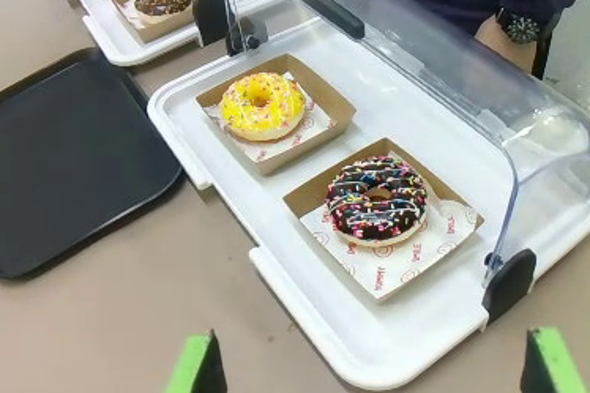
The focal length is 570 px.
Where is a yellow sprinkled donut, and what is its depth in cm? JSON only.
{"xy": [261, 104], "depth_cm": 63.5}
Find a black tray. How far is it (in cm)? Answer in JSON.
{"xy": [63, 160], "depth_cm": 62.9}
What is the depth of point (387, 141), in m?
0.571
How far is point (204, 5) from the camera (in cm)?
72.7
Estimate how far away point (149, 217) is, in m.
0.566
